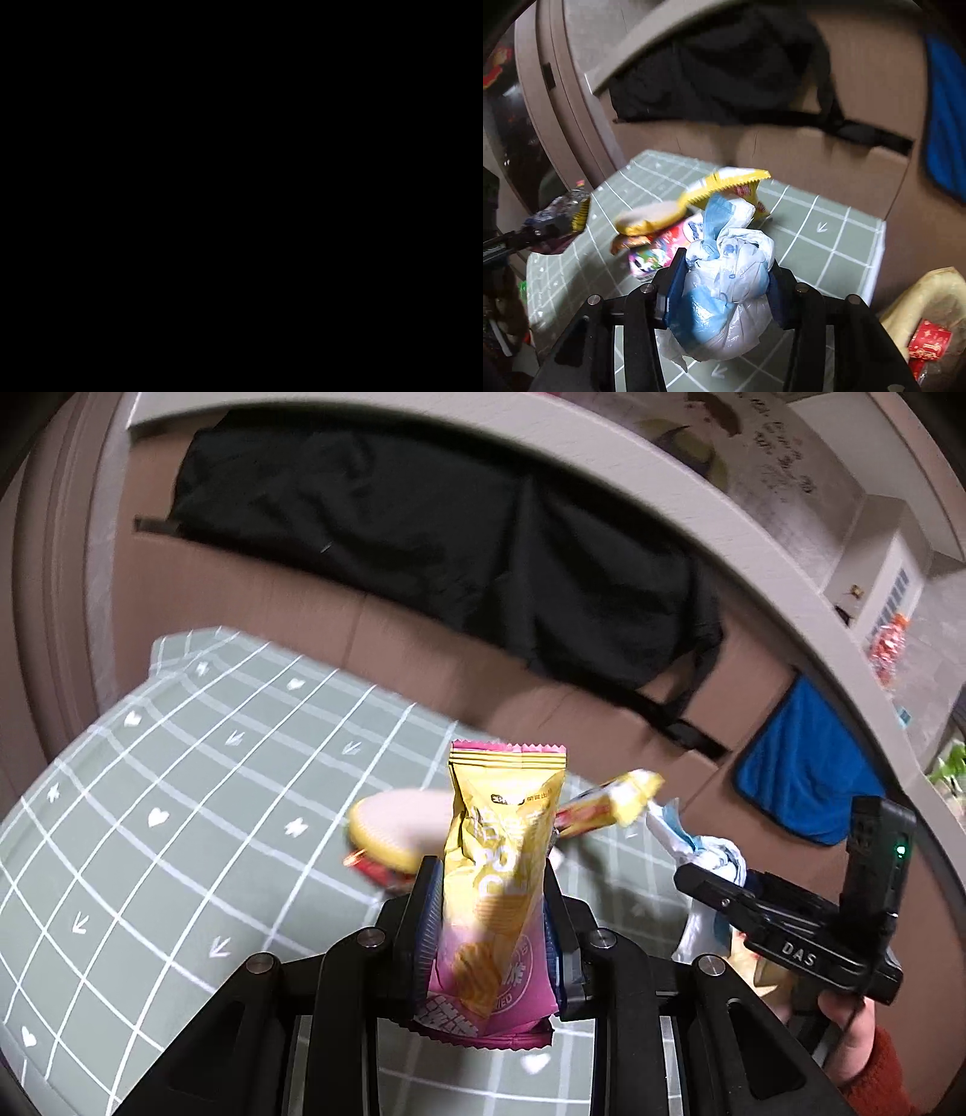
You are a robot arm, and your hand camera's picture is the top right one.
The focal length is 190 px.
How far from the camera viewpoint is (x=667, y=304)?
0.067 metres

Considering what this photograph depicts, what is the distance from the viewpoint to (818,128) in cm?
19.8

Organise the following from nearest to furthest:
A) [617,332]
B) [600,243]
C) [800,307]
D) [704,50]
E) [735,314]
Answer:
[800,307] < [735,314] < [617,332] < [704,50] < [600,243]

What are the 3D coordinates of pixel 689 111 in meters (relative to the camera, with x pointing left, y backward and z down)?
(0.050, -0.247, -0.137)

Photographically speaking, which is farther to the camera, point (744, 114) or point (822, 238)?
point (744, 114)

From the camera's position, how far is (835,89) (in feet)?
0.483

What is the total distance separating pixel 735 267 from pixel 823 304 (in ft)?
0.150

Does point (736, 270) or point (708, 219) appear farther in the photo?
point (708, 219)

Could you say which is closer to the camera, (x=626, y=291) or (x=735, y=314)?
(x=735, y=314)

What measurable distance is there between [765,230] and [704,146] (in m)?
0.222

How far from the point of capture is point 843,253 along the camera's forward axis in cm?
17.6

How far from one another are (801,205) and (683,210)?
6.25 inches

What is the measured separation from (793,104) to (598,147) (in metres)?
0.810

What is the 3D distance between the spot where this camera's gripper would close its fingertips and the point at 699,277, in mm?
40

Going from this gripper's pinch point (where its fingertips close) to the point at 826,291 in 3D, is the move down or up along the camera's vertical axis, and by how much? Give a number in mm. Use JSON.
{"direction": "down", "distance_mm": 53}

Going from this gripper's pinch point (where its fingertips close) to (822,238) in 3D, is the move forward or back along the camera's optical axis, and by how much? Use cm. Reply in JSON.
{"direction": "forward", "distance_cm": 6.9}

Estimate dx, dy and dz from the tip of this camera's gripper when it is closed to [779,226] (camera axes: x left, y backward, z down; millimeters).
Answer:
(-71, -99, -9)

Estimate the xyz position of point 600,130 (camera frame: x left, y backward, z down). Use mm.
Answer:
(541, -637, -326)

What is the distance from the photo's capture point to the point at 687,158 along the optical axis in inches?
16.41

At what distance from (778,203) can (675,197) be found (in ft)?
0.568

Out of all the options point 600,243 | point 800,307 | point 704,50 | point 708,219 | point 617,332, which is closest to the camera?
point 800,307

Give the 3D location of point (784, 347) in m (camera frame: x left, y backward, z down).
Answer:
(-0.055, -0.125, 0.130)

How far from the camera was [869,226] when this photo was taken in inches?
7.22

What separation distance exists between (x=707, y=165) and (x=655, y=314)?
33.4 cm

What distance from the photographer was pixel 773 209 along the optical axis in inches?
9.82

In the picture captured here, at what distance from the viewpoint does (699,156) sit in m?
0.394

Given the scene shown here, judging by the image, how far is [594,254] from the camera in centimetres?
25.4
